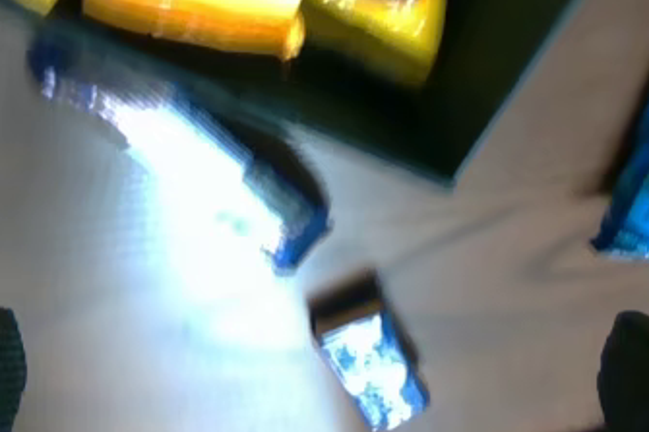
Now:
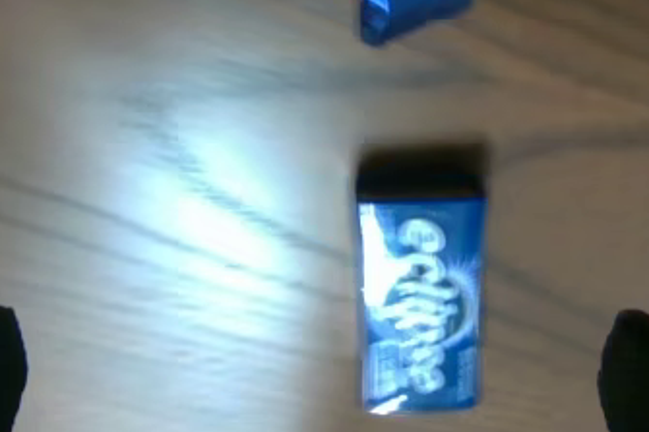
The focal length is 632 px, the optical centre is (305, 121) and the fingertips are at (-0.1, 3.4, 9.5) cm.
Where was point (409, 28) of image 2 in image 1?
[302, 252]
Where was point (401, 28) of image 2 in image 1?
[298, 254]
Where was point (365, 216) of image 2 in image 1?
[327, 344]
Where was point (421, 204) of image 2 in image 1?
[353, 322]
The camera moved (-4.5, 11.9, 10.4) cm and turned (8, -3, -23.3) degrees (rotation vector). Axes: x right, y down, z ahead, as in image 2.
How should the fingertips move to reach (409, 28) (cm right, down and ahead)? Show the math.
Match in image 1: (302, 252)
Lens distortion: small
With the camera's turn undone = (302, 252) rotated by (-8, 3, 23.3) degrees = (263, 339)
Disparity in y = 339 − 28 = 311 px
Pixels from centre = 339 − 121 = 218 px
Depth = (focal length × move down − pixels from centre × move ahead) ÷ disparity = (632 × 11.9 − 218 × 10.4) ÷ 311 = (7520.8 − 2267.2) ÷ 311 = 5253.6 ÷ 311 = 16.9 cm
Right of the camera = (x − centre x) × depth ÷ focal length = (409 − 305) × 16.9 ÷ 632 = 2.8 cm
Down from the camera = (y − centre y) × depth ÷ focal length = (28 − 121) × 16.9 ÷ 632 = -2.5 cm
From the fingertips = (right, down, depth) − fingertips = (2.8, -2.5, 16.9) − (-0.1, 3.4, 9.5) = (2.9, -5.9, 7.4) cm
If I closed now, would that point be between the fingertips? no
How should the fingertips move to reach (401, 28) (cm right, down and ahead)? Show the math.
Match in image 1: (298, 254)
Lens distortion: small
With the camera's turn undone = (298, 254) rotated by (-8, 3, 23.3) degrees = (258, 339)
Disparity in y = 339 − 28 = 311 px
Pixels from centre = 339 − 121 = 218 px
Depth = (focal length × move down − pixels from centre × move ahead) ÷ disparity = (632 × 11.9 − 218 × 10.4) ÷ 311 = (7520.8 − 2267.2) ÷ 311 = 5253.6 ÷ 311 = 16.9 cm
Right of the camera = (x − centre x) × depth ÷ focal length = (401 − 305) × 16.9 ÷ 632 = 2.6 cm
Down from the camera = (y − centre y) × depth ÷ focal length = (28 − 121) × 16.9 ÷ 632 = -2.5 cm
From the fingertips = (right, down, depth) − fingertips = (2.6, -2.5, 16.9) − (-0.1, 3.4, 9.5) = (2.7, -5.9, 7.4) cm
If I closed now, would that point be between the fingertips? no
